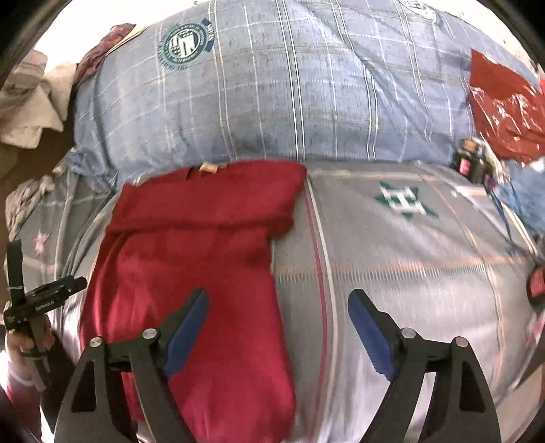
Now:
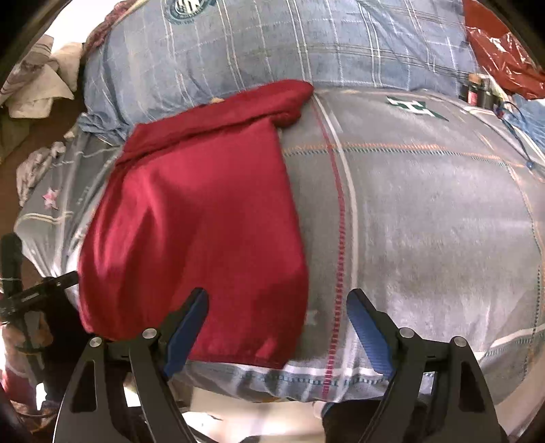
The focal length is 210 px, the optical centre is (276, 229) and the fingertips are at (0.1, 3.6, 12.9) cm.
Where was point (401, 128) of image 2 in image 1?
[390, 239]
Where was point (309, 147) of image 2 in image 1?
[300, 268]
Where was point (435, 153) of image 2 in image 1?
[418, 275]
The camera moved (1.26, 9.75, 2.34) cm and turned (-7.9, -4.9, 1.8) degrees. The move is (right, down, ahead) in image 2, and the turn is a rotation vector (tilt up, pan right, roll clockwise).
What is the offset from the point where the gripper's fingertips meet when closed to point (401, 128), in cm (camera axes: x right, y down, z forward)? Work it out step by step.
Match in image 1: (390, 239)
Lens distortion: too large to triangulate
Depth ≈ 19.2 cm
Right of the camera ≈ 14.6 cm
Down from the camera ≈ -11.7 cm
Offset = (right, down, depth) - fingertips = (14.6, -11.7, 19.2) - (0.1, 3.6, 12.9) = (14.5, -15.3, 6.3) cm
Between the fingers? no
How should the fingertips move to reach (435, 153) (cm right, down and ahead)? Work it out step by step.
Match in image 1: (418, 275)
Lens distortion: too large to triangulate
Depth ≈ 15.9 cm
Right of the camera ≈ 16.4 cm
Down from the camera ≈ -7.8 cm
Offset = (right, down, depth) - fingertips = (16.4, -7.8, 15.9) - (0.1, 3.6, 12.9) = (16.3, -11.4, 3.0) cm
Between the fingers? no
